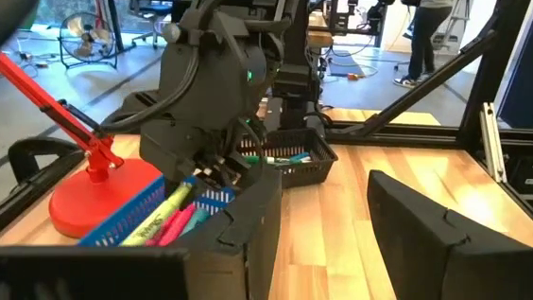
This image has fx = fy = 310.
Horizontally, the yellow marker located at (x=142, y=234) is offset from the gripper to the left.
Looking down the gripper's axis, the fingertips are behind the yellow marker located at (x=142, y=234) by 16.5 centimeters.
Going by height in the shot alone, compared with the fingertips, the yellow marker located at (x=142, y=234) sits lower.
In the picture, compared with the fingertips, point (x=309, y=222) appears lower.
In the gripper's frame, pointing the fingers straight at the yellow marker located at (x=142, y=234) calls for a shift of 17.4 centimeters to the left and 15.2 centimeters down.
